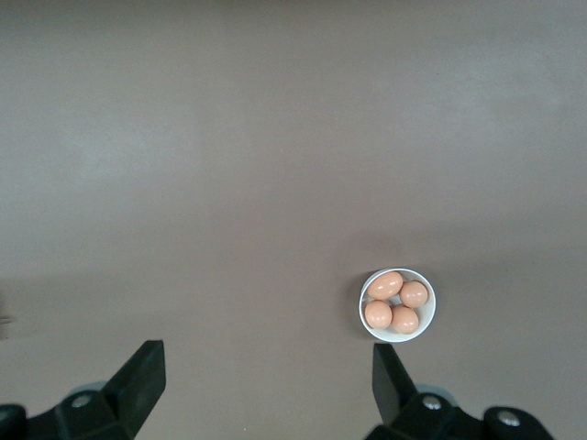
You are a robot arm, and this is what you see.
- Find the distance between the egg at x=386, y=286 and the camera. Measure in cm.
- I'd say 54.4 centimetres.
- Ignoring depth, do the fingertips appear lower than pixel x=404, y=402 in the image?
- No.
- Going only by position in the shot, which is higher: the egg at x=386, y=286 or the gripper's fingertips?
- In the shot, the egg at x=386, y=286 appears higher than the gripper's fingertips.
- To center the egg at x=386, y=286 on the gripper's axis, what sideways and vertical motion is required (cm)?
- It's 15.4 centimetres right and 8.4 centimetres down in the gripper's frame.
